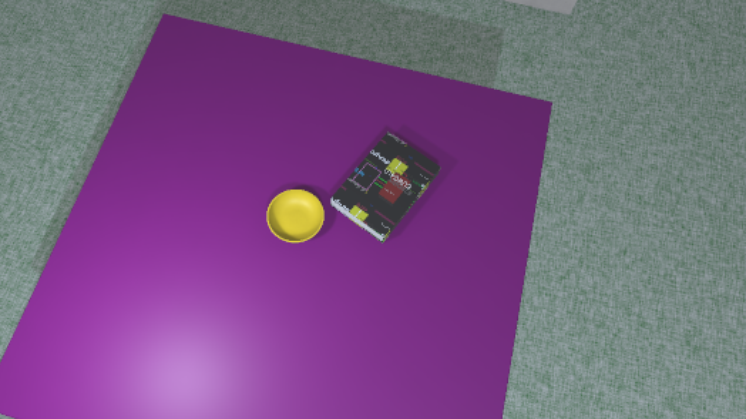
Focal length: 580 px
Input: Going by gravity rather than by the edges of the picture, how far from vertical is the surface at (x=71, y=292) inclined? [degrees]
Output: 90
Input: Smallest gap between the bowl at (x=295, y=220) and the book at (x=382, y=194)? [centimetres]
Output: 2.0
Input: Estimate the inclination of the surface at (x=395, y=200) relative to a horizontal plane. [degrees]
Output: 0
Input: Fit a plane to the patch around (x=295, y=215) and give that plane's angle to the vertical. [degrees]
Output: 90
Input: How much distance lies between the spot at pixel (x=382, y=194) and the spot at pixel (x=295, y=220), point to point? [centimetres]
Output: 18.0
